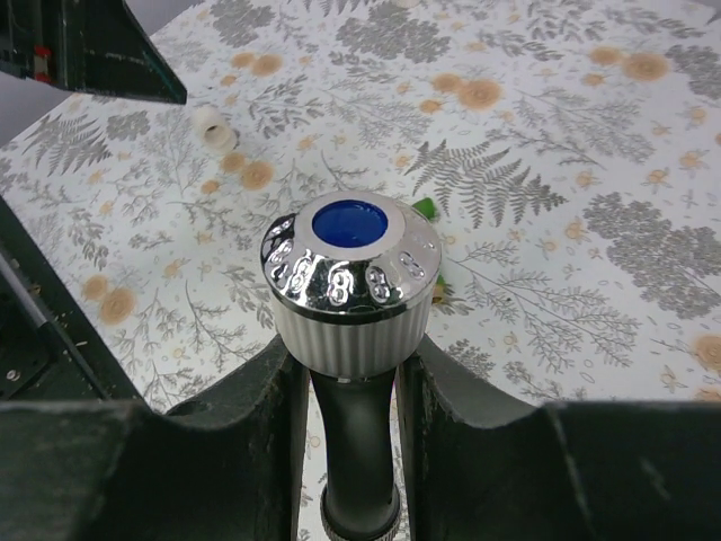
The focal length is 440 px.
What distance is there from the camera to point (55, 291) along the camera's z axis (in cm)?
48.1

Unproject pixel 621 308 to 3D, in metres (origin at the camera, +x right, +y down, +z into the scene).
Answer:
(0.216, 0.030, 0.359)

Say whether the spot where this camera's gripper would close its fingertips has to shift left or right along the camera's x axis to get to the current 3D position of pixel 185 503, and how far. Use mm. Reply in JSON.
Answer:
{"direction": "left", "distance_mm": 19}

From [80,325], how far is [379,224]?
18.55 inches

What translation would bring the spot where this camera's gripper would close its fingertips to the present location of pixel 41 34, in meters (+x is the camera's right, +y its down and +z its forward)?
(-0.187, -0.159, 0.111)

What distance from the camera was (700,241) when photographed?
0.371 metres

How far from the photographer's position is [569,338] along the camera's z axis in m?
0.356

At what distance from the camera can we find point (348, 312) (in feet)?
0.271

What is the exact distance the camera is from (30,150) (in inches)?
23.20

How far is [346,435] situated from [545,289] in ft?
1.017

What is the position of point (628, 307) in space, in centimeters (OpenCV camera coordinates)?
(22.1, 2.9, 35.8)

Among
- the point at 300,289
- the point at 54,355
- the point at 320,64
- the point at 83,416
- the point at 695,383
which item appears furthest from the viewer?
the point at 320,64

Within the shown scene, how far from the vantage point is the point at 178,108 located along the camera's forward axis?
22.42 inches

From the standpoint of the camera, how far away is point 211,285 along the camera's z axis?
0.442m

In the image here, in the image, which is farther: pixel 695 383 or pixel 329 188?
pixel 329 188

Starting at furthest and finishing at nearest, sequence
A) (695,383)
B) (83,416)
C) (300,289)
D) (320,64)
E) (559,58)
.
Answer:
(320,64) > (559,58) > (695,383) > (300,289) > (83,416)

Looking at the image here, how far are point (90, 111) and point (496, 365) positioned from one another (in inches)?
24.28

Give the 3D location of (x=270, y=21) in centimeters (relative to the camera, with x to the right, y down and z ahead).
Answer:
(-12.3, -35.1, 61.4)

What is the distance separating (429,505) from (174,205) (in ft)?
1.575

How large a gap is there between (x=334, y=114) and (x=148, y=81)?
249 mm

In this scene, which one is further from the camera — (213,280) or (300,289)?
(213,280)

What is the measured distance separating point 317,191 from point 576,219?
255mm

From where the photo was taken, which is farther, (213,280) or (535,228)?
(213,280)

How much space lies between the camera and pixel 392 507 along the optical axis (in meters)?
0.130

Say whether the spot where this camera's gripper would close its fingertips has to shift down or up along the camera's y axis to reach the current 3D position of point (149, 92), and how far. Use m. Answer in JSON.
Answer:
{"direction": "up", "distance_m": 0.141}

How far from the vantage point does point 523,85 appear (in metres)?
0.481

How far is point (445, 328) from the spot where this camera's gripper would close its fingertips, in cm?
24.4
